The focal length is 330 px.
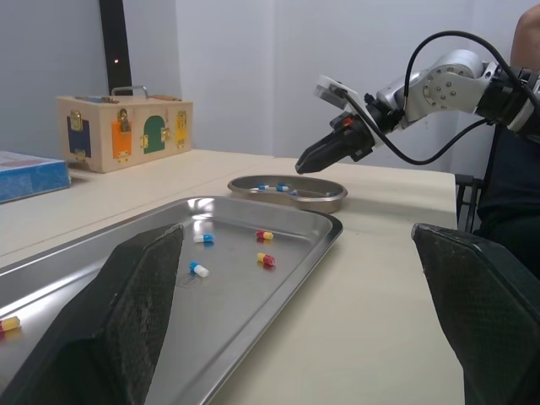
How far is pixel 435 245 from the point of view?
0.295ft

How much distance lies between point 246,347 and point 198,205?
0.27m

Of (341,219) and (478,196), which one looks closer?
(341,219)

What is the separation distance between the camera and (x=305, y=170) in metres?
0.46

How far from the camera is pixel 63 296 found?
10.29 inches

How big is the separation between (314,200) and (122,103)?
0.48m

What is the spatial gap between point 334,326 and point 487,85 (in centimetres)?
32.2

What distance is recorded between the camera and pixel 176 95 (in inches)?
38.00

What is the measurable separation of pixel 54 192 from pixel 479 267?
0.62m

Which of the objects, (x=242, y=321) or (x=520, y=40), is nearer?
(x=242, y=321)

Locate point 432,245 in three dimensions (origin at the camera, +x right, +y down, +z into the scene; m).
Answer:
(0.045, 0.012, 0.092)

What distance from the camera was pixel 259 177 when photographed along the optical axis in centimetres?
55.1

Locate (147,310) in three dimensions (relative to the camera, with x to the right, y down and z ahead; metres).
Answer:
(-0.026, 0.023, 0.071)

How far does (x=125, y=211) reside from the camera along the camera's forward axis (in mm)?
451

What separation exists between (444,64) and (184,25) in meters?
0.74

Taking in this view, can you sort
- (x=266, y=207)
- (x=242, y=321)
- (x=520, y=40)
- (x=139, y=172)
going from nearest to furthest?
(x=242, y=321)
(x=266, y=207)
(x=139, y=172)
(x=520, y=40)

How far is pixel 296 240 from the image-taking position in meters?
0.36

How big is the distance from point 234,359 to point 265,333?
0.142 ft

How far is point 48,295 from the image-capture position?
26.3 centimetres

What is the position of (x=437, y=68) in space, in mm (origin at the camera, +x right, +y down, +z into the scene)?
(192, -156, 381)

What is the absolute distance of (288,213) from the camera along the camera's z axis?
38.5 cm

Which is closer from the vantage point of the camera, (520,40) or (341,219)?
(341,219)

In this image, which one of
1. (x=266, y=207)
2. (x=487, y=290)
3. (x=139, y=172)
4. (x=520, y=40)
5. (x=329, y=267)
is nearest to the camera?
(x=487, y=290)
